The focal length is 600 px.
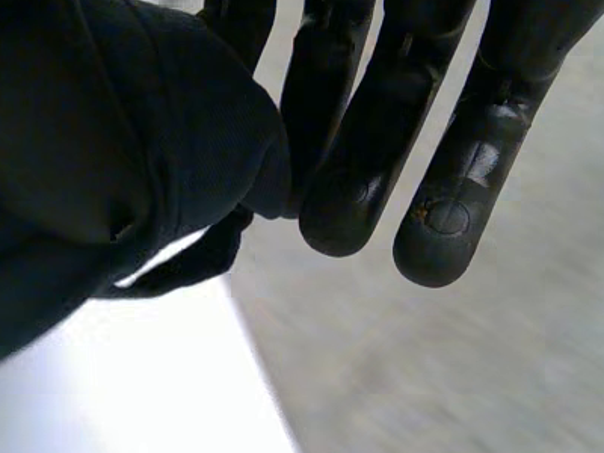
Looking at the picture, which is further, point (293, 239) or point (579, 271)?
point (293, 239)

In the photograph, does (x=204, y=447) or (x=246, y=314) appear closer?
(x=204, y=447)

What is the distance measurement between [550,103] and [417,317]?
23.5 centimetres

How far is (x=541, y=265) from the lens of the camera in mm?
548

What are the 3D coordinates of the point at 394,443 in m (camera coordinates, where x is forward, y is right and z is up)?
(0.561, 0.088, -0.206)

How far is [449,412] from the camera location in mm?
547

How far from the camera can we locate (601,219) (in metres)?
0.54

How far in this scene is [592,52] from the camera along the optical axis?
579mm

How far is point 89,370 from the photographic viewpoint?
393 mm

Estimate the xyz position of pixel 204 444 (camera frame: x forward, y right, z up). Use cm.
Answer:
(45.9, -7.8, -17.4)

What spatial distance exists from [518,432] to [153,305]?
0.34m

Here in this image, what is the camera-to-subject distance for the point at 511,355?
539 millimetres

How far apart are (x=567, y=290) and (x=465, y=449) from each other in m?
0.17

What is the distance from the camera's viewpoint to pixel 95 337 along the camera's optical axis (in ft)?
1.38

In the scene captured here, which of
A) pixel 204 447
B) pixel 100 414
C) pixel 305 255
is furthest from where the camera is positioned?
pixel 305 255

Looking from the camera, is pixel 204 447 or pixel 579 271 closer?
pixel 204 447

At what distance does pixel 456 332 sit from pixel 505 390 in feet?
0.21

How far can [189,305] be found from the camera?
0.57 metres

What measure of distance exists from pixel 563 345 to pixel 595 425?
0.224ft

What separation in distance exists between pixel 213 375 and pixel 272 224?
0.677ft

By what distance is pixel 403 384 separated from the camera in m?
0.57

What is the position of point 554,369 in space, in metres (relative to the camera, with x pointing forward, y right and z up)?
(0.520, 0.216, -0.123)

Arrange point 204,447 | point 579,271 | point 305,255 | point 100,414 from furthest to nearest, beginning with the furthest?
point 305,255
point 579,271
point 204,447
point 100,414
